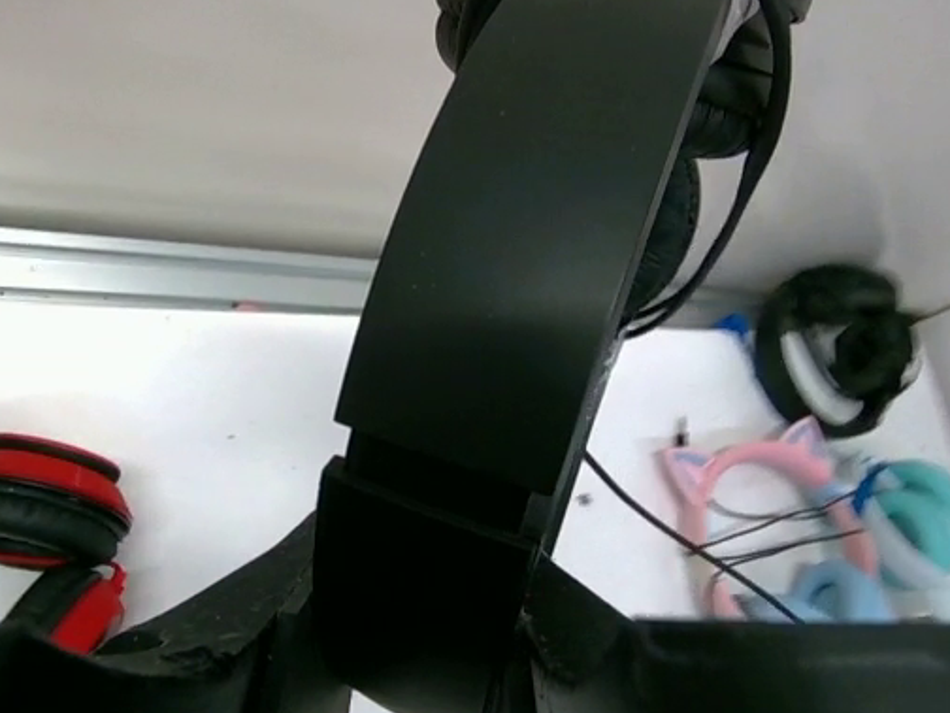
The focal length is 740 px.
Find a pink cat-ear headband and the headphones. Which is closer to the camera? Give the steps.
Pink cat-ear headband: pixel (800, 457), depth: about 63.8 cm
Headphones: pixel (868, 368), depth: about 71.0 cm
Depths: 63.8 < 71.0
Closer to the camera: pink cat-ear headband
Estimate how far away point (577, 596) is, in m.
0.093
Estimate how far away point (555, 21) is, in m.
0.082
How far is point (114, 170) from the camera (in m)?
0.420
